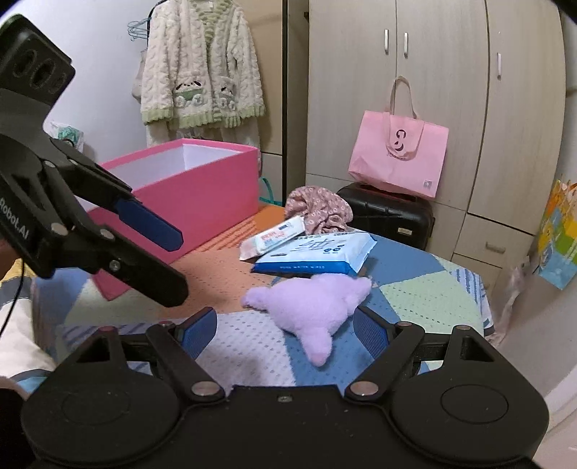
**Question:** Which of the pink-white wipe pack at pixel 274,238 and the blue wipe pack at pixel 317,253 is at the greater distance from the camera?
**Answer:** the pink-white wipe pack

**Question:** Give the depth of the floral cloth at pixel 319,209 relative to the camera. In inches, please.
**Answer:** about 14.5 in

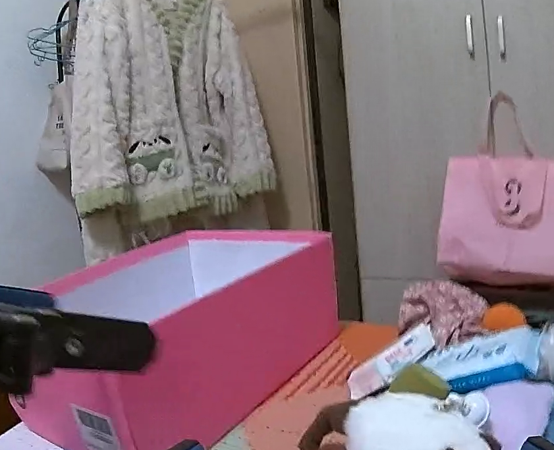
**Question:** Which of the open pink box at pixel 213,331 and the fluffy cardigan at pixel 160,120 is at the greater distance from the camera?
**Answer:** the fluffy cardigan

**Question:** Give the depth of the pink tote bag at pixel 512,219 relative to the camera. In inches, please.
**Answer:** about 36.9 in

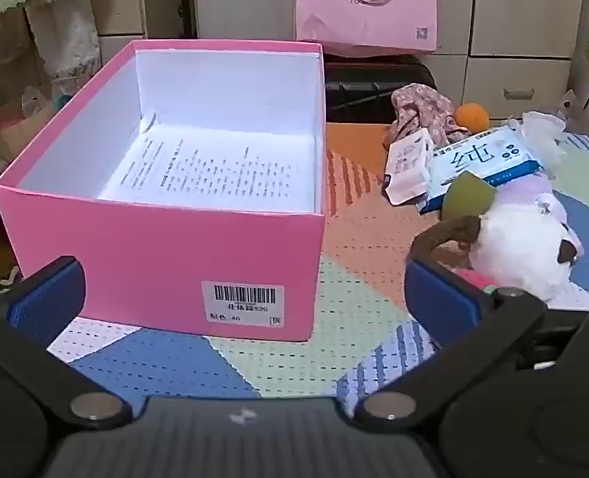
**Question:** Which of the spot at pixel 573,11 and the spot at pixel 166,81 is at the greater distance from the camera?
**Answer:** the spot at pixel 573,11

**Question:** Give the depth of the spot at pixel 394,131 relative to the camera. In inches, please.
**Answer:** about 19.9 in

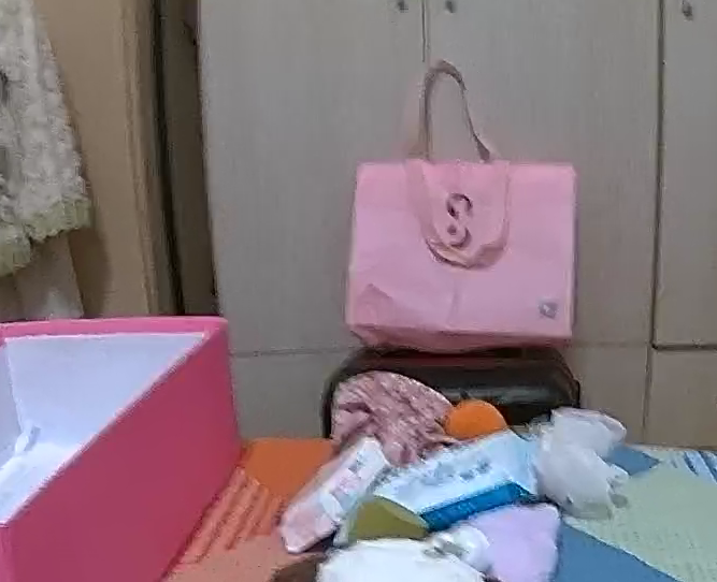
**Question:** Which of the spot at pixel 140,424 and the spot at pixel 225,200 is at the greater distance from the camera?
**Answer:** the spot at pixel 225,200

**Question:** Give the depth of the spot at pixel 304,303 relative to the camera. In inches, please.
**Answer:** about 51.1 in

